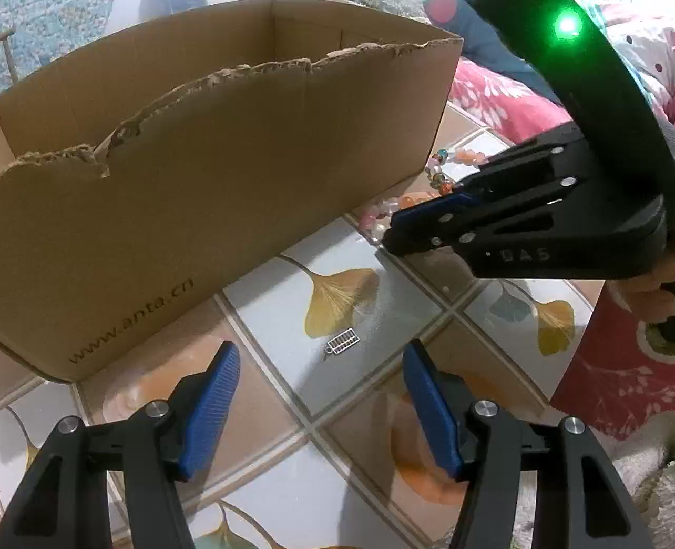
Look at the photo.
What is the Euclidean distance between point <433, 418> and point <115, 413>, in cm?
About 14.4 centimeters.
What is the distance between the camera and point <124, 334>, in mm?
About 131 millimeters.
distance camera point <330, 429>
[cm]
About 13.3 centimeters.
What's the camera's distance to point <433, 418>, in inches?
About 3.3 inches.
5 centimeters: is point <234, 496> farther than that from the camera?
Yes.
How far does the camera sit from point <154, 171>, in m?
About 0.091 meters.
